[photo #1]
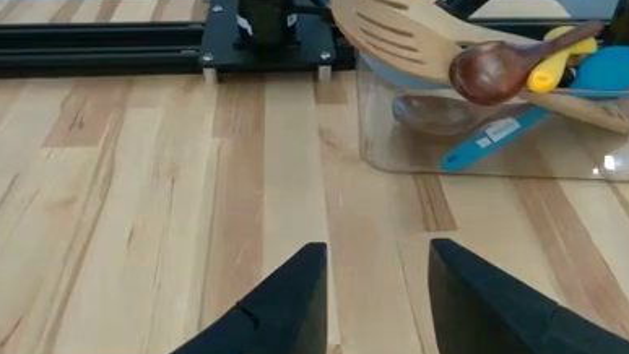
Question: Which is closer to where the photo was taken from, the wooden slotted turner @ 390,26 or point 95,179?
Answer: wooden slotted turner @ 390,26

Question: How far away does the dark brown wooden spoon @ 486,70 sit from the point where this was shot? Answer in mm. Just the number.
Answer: 313

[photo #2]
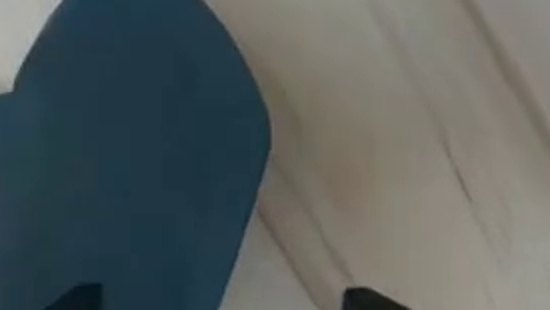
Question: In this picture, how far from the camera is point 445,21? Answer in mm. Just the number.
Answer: 166

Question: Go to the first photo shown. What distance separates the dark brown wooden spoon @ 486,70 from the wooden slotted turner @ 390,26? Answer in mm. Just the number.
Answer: 64

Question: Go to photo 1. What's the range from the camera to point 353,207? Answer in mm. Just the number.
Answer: 371

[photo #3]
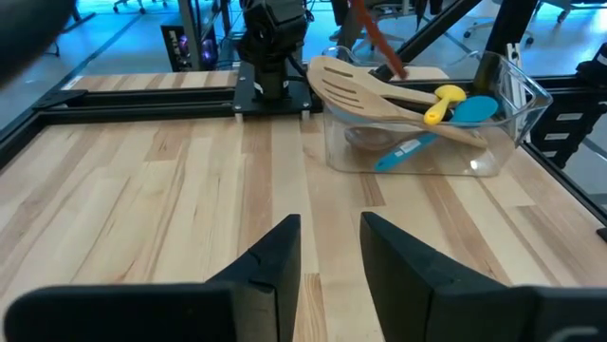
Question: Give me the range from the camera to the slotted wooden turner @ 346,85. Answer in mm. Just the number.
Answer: 325

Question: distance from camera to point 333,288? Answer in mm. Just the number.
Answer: 279

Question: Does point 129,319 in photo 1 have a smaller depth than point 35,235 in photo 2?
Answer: No

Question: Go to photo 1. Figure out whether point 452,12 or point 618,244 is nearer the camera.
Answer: point 618,244

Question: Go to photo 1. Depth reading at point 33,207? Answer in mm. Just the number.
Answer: 372

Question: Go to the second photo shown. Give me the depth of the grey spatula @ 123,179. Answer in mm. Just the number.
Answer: 140

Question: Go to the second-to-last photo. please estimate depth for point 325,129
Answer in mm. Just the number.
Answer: 178

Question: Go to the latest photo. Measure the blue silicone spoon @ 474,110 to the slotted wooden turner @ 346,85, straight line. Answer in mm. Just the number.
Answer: 215

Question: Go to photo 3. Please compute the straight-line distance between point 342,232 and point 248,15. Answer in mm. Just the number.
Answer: 317

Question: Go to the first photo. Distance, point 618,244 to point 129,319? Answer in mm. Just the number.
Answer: 314

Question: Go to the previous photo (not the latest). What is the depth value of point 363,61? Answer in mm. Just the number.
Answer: 172

